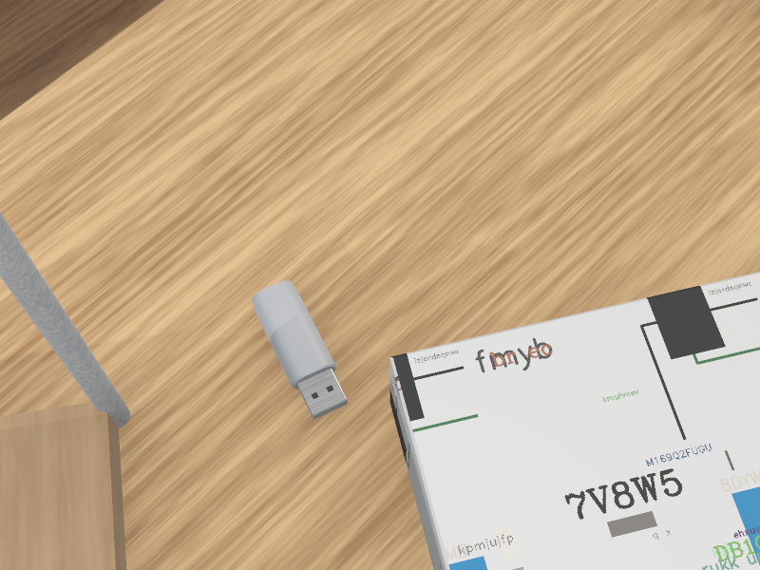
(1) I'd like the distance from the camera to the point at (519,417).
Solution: Roughly 30cm.
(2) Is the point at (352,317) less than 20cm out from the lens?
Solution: no
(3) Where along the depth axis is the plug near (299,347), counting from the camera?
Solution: It's 35cm away.
